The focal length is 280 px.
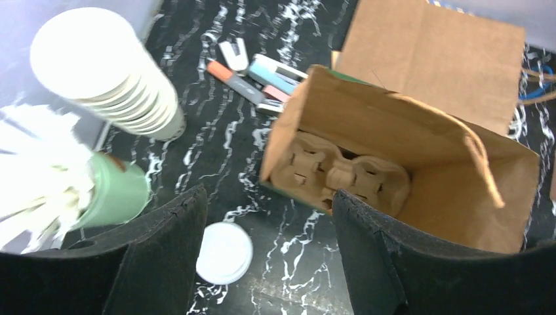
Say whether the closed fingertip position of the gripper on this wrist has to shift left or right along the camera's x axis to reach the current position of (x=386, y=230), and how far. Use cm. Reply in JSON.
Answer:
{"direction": "right", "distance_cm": 3.8}

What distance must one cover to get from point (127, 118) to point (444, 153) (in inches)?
14.26

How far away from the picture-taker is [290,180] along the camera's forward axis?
47.2cm

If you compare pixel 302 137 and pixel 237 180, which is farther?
pixel 237 180

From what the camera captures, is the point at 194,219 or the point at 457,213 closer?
the point at 194,219

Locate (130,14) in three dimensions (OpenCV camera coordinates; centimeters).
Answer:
(-25.9, -26.5, 50.9)

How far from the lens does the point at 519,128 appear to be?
1.752 ft

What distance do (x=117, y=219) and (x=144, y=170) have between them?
3.80 inches

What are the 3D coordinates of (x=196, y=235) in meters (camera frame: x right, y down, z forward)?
(-0.036, 0.036, 0.133)

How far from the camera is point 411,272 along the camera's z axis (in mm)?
66

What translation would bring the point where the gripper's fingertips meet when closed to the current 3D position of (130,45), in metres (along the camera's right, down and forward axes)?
(-0.130, -0.124, 0.112)

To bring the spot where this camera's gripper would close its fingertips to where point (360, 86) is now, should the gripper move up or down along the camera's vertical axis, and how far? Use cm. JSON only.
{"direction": "up", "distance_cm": 8.1}

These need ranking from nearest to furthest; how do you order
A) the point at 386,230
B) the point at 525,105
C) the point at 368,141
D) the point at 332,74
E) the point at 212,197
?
1. the point at 386,230
2. the point at 332,74
3. the point at 368,141
4. the point at 212,197
5. the point at 525,105

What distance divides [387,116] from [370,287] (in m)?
0.225

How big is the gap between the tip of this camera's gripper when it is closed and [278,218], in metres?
0.344

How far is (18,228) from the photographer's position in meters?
0.295

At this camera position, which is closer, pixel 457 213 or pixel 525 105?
pixel 457 213

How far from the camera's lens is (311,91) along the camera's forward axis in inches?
11.76

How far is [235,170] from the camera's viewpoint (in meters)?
0.492

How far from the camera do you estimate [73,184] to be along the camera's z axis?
29.7cm

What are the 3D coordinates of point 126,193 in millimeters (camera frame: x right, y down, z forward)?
(-207, 47, 398)

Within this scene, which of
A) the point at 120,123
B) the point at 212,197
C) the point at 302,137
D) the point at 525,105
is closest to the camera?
the point at 120,123

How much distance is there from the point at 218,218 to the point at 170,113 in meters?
0.192

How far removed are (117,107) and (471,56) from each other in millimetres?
587

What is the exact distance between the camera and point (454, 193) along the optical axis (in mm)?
319

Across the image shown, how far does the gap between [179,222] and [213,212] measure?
1.250ft

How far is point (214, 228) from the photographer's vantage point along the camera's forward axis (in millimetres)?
437
